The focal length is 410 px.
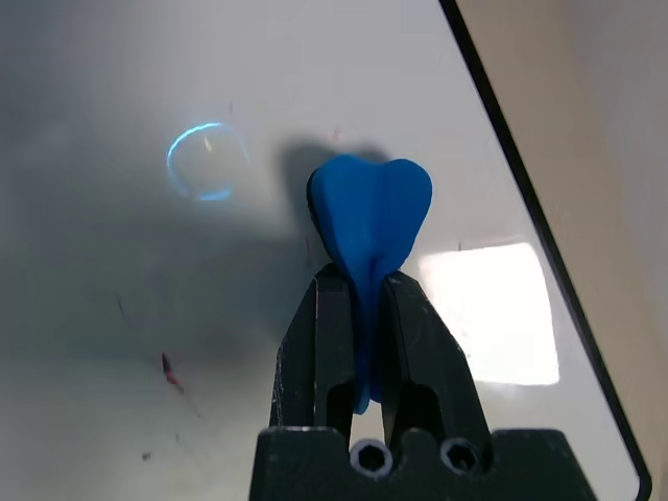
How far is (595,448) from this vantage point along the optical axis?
15.5 centimetres

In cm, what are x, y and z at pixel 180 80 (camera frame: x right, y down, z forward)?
(-4.4, -5.0, 12.1)

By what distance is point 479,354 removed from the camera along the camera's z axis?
0.481 feet

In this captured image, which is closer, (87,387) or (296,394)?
(296,394)

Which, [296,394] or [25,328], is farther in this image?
[25,328]

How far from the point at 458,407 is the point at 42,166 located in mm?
128

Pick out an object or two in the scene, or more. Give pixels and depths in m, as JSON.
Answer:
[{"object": "bright blue eraser", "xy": [374, 214], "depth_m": 0.118}]

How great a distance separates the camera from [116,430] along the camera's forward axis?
132 mm

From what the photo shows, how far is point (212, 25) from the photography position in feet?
0.394

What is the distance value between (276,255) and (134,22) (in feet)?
0.260

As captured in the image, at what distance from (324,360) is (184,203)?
0.072 m

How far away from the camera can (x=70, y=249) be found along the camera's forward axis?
0.405ft

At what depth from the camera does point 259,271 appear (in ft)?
0.431

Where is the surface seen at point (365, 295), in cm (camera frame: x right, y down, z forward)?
(1.0, 1.2, 11.1)

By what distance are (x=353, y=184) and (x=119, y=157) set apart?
7.0 centimetres

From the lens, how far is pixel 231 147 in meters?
0.125

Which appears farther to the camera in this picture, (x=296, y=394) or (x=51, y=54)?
(x=51, y=54)

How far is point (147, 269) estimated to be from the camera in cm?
12.7
